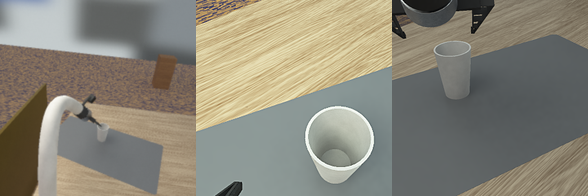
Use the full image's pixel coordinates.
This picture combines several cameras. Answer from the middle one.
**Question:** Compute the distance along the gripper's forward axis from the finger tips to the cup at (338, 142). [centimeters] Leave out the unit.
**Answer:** 15.0

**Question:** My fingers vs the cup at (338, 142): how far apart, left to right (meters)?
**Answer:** right: 0.022

